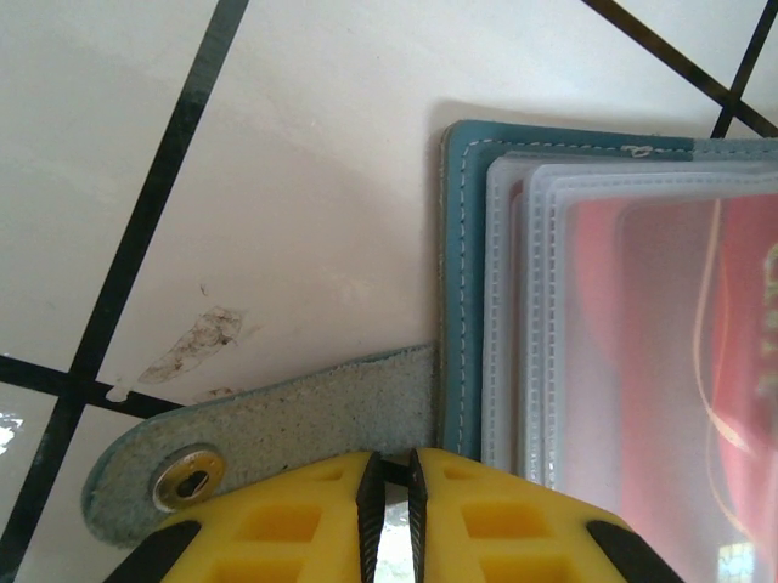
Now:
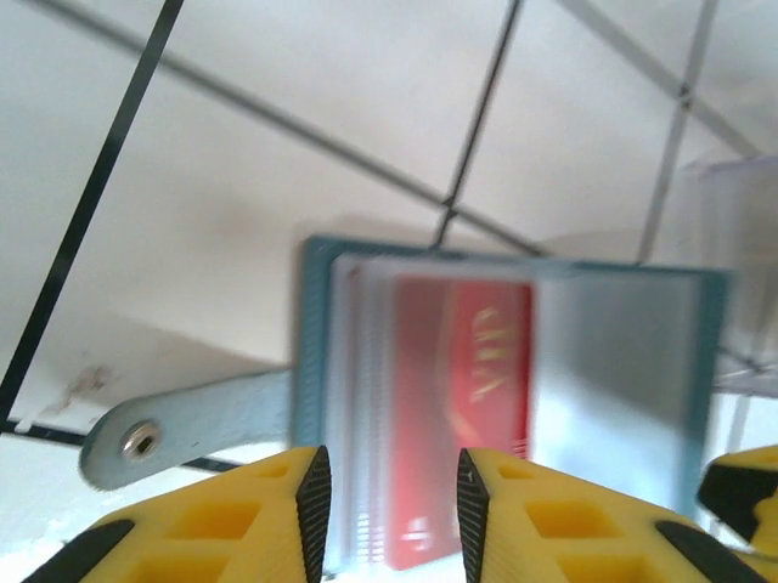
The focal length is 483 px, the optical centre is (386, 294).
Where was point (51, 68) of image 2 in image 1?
out of view
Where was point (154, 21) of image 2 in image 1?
out of view
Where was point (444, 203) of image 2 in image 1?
[726, 96]
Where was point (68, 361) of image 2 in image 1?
[180, 300]
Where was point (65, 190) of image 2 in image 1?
[180, 22]
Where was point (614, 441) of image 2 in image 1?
out of view
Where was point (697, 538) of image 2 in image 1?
on the gripper
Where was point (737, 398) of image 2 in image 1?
out of view
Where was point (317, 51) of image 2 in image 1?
out of view
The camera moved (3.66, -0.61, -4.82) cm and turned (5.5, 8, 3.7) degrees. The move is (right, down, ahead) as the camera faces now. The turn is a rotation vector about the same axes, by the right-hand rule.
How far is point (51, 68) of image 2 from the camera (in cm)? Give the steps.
In image 1: out of view, so can't triangulate
Estimated depth ≈ 11.7 cm
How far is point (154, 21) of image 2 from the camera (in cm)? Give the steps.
In image 1: out of view, so can't triangulate
Estimated depth ≈ 12.7 cm
